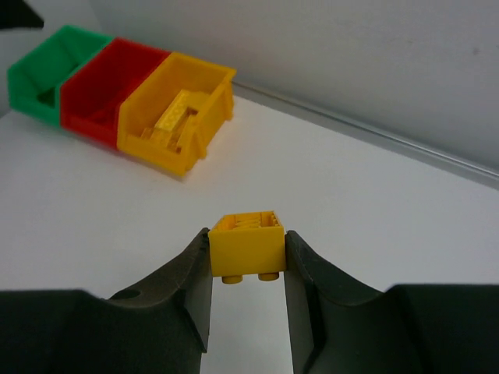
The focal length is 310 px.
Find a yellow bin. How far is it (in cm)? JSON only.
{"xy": [170, 118], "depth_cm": 50.7}
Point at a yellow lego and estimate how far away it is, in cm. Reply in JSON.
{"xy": [246, 241], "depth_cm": 12.7}
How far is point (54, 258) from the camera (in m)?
0.407
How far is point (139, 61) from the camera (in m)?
0.536
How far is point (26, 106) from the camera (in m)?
0.512
